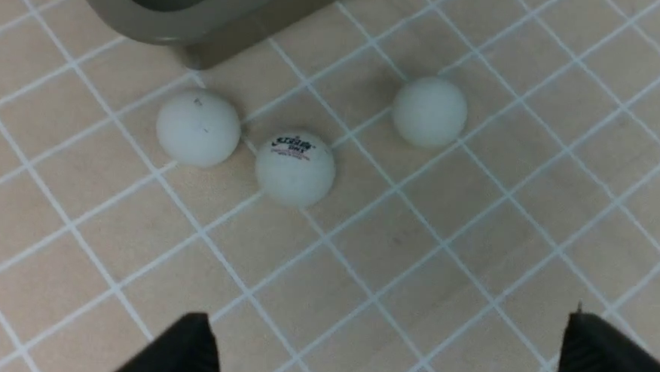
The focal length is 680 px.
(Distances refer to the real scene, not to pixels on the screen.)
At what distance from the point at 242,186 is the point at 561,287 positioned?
0.176m

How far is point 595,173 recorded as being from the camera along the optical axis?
1.234ft

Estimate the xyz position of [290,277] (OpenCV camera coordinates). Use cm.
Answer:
(-2.0, 4.6, 34.3)

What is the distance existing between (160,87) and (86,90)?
0.125 feet

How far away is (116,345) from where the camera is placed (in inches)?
12.85

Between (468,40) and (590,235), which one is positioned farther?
(468,40)

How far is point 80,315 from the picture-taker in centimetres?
33.1

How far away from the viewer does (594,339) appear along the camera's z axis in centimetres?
10.2

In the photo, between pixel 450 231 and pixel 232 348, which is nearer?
pixel 232 348

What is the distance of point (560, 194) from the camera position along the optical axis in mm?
370

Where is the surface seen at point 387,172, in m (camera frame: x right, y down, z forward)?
(0.031, -0.007, 0.369)

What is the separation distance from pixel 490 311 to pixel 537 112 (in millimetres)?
123

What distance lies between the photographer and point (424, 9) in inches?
16.20

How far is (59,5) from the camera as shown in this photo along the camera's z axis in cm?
39.6

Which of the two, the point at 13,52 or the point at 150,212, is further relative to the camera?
the point at 13,52

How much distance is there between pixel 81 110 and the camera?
372 mm

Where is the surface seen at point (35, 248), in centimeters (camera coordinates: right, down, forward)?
(-14.2, 3.0, 34.2)

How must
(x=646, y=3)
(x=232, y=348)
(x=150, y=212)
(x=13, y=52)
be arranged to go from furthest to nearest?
(x=646, y=3) → (x=13, y=52) → (x=150, y=212) → (x=232, y=348)

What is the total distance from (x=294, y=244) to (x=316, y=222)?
16 millimetres

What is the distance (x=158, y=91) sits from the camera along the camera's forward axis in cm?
37.9

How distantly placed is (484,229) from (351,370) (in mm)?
103

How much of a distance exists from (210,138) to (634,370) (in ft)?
0.870

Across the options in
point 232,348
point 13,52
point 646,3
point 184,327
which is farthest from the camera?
point 646,3
